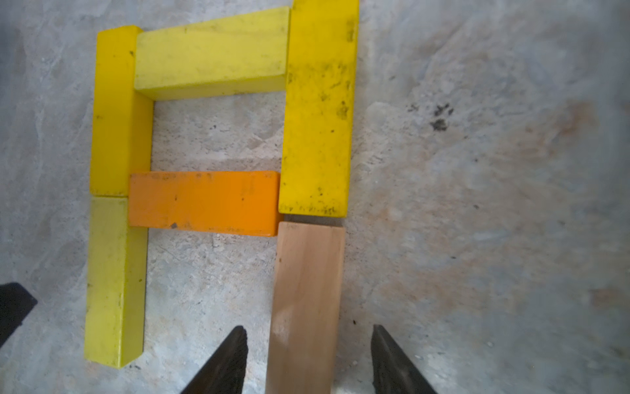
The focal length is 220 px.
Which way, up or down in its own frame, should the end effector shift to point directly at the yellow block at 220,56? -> Up.
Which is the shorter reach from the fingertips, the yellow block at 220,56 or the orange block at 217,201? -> The orange block.
